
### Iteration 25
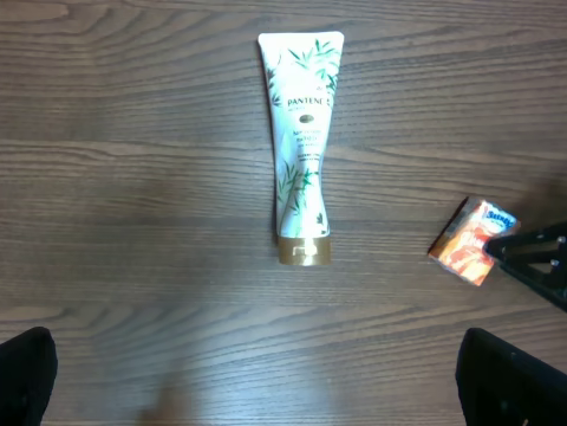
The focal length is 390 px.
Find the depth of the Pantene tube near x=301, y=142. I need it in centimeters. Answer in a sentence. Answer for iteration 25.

From where the picture was taken, the Pantene tube near x=301, y=142 is about 34.4 cm away.

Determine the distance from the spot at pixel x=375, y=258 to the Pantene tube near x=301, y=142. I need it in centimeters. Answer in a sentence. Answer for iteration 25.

Measured point to point, the spot at pixel x=375, y=258 and the Pantene tube near x=301, y=142 are 14.7 cm apart.


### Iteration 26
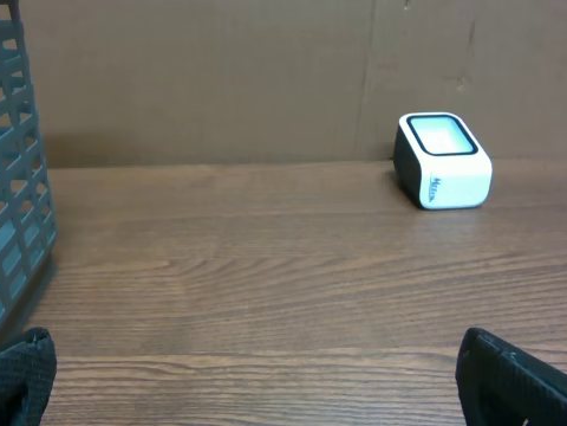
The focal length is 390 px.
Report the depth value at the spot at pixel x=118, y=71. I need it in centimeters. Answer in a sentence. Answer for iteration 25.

Measured from the camera, the spot at pixel x=118, y=71 is 34.5 cm away.

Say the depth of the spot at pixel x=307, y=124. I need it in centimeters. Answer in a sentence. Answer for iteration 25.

The distance between the lens and the spot at pixel x=307, y=124 is 34.2 cm.

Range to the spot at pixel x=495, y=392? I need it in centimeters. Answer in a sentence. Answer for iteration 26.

The photo places the spot at pixel x=495, y=392 at a depth of 7.8 cm.

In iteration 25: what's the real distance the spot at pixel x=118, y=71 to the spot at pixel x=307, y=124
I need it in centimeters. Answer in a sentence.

distance from the spot at pixel x=118, y=71 to the spot at pixel x=307, y=124 is roughly 18.3 cm

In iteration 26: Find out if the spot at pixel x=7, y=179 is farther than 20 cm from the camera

Yes.

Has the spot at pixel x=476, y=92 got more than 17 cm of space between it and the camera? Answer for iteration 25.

Yes.

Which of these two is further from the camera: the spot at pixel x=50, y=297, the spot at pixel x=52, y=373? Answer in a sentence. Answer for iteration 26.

Of the spot at pixel x=50, y=297 and the spot at pixel x=52, y=373, the one sitting further away is the spot at pixel x=50, y=297.

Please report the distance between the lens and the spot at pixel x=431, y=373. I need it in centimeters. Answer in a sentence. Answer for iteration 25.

From the lens, the spot at pixel x=431, y=373 is about 42.9 cm away.

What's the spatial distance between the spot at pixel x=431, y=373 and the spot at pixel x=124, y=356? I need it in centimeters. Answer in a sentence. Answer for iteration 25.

Between the spot at pixel x=431, y=373 and the spot at pixel x=124, y=356, the distance is 32.7 cm.

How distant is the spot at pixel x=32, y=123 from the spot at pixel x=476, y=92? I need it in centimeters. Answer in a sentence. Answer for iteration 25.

The Euclidean distance from the spot at pixel x=476, y=92 to the spot at pixel x=32, y=123 measures 43.4 cm.

